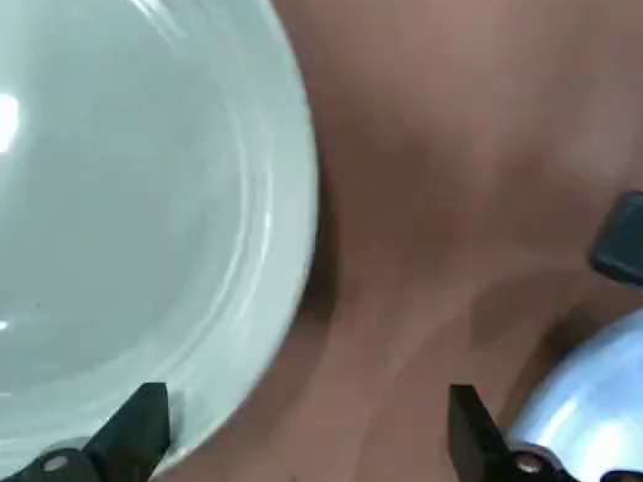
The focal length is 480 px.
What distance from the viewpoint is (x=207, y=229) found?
155 mm

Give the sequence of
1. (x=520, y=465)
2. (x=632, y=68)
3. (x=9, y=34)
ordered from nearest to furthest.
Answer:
1. (x=520, y=465)
2. (x=9, y=34)
3. (x=632, y=68)

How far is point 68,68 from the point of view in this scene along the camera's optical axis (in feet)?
0.456

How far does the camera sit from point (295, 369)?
6.88 inches

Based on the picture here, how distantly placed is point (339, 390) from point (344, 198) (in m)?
0.073

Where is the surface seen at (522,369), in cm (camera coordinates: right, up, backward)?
(8.0, -5.2, -18.8)

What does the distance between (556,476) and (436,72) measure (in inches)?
4.70

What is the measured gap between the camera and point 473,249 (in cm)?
17.2

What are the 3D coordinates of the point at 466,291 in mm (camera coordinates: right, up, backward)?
(54, -19, -176)

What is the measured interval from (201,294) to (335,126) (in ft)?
0.232

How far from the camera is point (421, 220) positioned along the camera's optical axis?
16.6 cm

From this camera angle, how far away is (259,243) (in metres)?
0.151

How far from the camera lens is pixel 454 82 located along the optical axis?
15.6cm

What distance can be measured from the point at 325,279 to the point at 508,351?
0.263 ft

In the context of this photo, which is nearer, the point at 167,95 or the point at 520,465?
the point at 520,465

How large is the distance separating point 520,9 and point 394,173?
67 millimetres

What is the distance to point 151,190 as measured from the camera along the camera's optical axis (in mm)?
151

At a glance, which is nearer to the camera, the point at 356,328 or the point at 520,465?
the point at 520,465

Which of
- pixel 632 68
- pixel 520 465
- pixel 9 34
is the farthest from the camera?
pixel 632 68

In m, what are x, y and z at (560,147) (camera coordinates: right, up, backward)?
(0.085, 0.033, -0.166)

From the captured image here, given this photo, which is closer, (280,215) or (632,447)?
(280,215)

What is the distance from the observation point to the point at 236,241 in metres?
0.155

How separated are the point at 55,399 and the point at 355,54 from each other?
0.151 m
